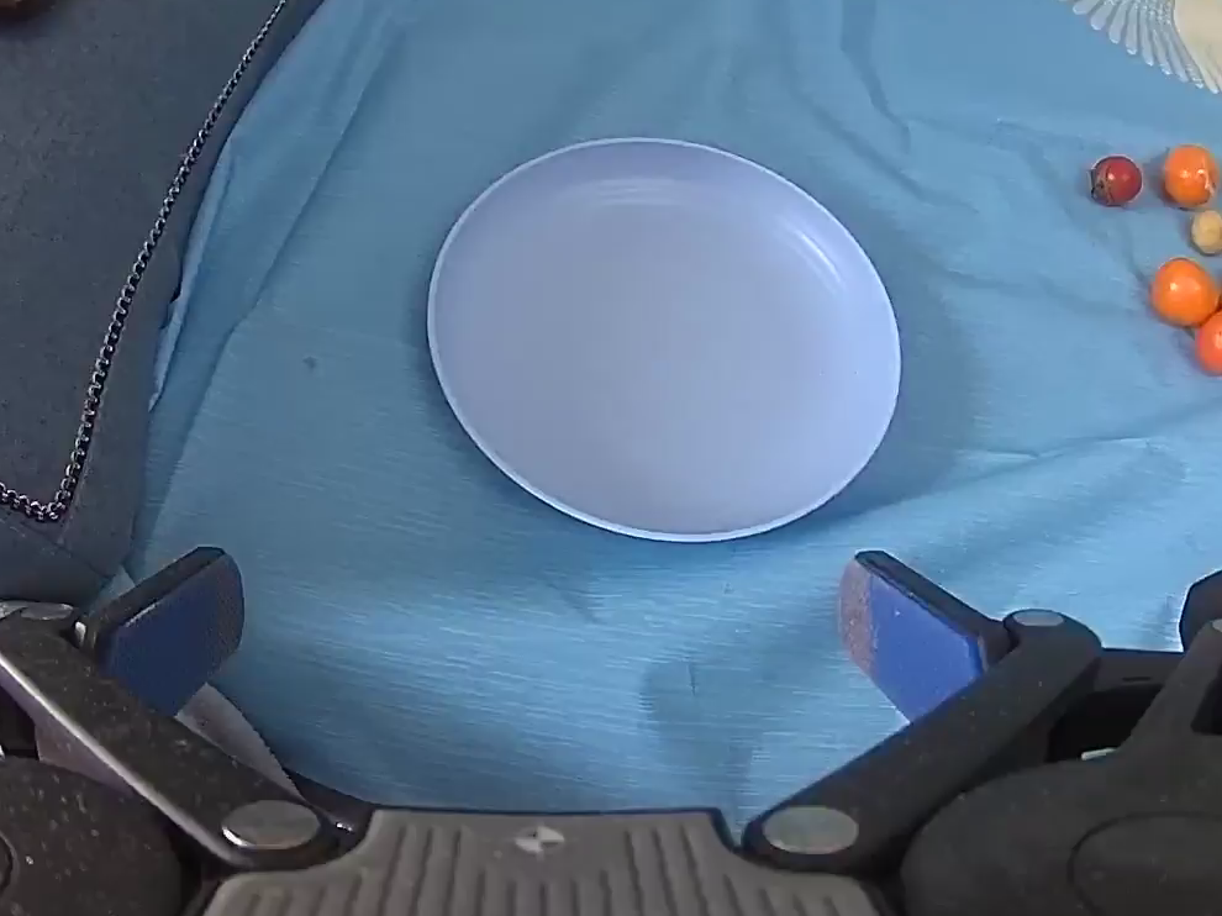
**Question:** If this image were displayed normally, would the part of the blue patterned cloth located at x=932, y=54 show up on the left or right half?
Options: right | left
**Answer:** right

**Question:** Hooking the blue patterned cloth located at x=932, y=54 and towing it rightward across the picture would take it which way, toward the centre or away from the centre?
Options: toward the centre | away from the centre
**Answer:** away from the centre

